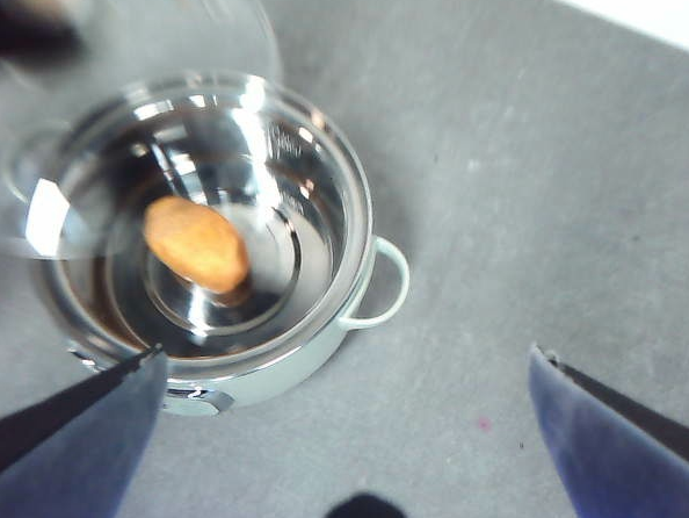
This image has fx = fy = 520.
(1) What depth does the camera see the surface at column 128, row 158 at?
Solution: Approximately 17 inches.
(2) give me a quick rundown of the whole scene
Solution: A shiny metal-lined pot sits on a grey surface with a yellow-brown, potato-like item inside. Something clear and glassy, likely a lid, is blurred over the upper left. Two gripper fingers show at the lower left and right edges.
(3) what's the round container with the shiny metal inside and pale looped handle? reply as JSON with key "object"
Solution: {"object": "pot"}
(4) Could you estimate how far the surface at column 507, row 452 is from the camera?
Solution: Approximately 18 inches.
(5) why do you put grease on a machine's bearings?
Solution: Grease cuts friction and wear between the moving parts so the bearing runs cooler and lasts longer.
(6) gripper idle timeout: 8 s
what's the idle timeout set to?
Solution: 8 s
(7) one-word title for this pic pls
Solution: Cooking
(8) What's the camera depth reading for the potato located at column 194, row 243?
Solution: Approximately 16 inches.
